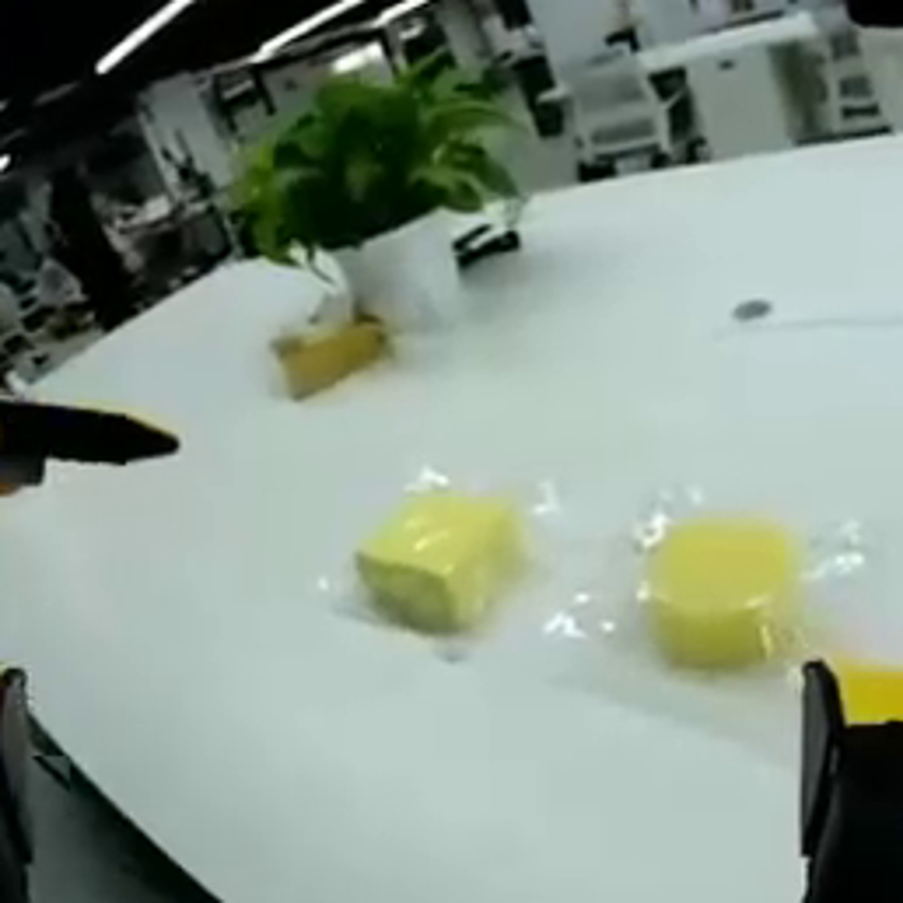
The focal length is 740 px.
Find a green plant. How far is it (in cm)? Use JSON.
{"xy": [372, 155], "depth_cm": 82.9}
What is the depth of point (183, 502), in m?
0.715
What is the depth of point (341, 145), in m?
0.824
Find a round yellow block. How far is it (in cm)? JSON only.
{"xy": [722, 572], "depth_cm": 31.4}
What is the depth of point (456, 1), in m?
5.077
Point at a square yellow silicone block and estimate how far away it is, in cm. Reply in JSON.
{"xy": [442, 558], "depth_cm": 41.3}
